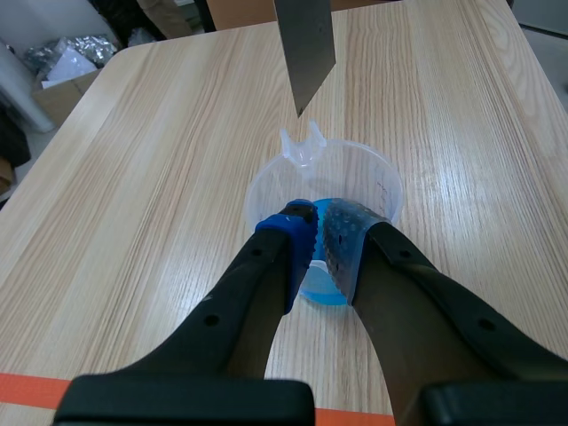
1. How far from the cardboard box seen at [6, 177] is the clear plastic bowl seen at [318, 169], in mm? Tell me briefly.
Approximately 2132 mm.
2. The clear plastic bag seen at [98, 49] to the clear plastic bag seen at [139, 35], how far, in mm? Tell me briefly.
Best guess: 257 mm.
